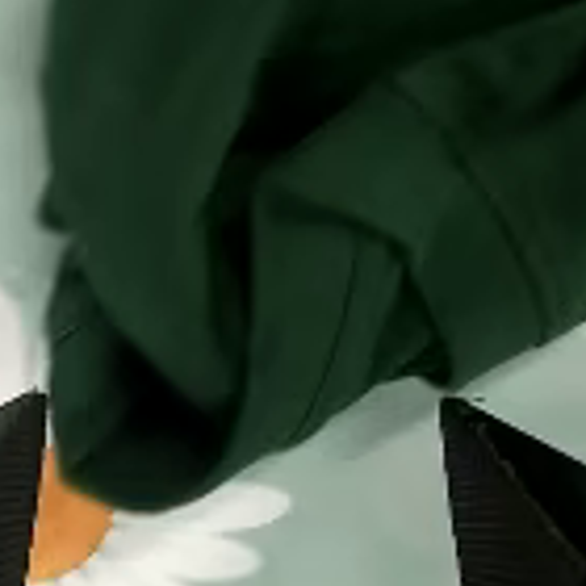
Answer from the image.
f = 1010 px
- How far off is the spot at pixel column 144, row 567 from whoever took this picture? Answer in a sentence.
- I'd estimate 248 mm.
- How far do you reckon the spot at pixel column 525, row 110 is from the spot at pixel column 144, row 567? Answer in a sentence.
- That's roughly 141 mm.
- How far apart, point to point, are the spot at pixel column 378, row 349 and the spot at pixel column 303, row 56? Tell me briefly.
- Approximately 67 mm.
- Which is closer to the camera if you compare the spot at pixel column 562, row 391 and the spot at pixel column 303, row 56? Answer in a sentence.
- The spot at pixel column 303, row 56 is the nearer one.
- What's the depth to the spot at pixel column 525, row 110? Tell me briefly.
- Somewhere near 215 mm.
